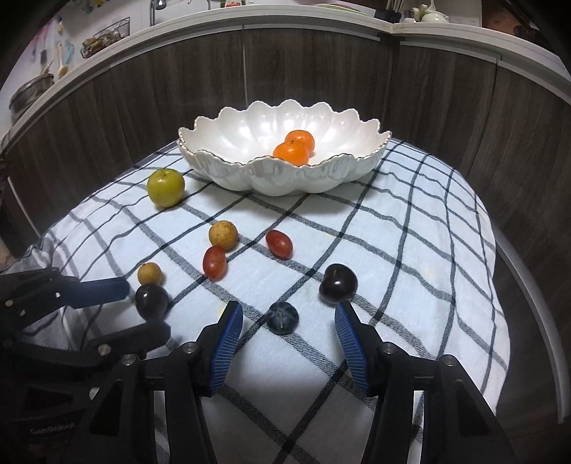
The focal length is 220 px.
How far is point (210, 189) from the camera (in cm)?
26.1
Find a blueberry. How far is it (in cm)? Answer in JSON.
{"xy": [282, 318], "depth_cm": 13.1}
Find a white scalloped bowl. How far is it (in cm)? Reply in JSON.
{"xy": [228, 149], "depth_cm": 32.4}
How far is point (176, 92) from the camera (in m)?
0.437
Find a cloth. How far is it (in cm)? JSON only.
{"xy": [409, 226], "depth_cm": 20.7}
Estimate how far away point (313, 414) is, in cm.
9.8
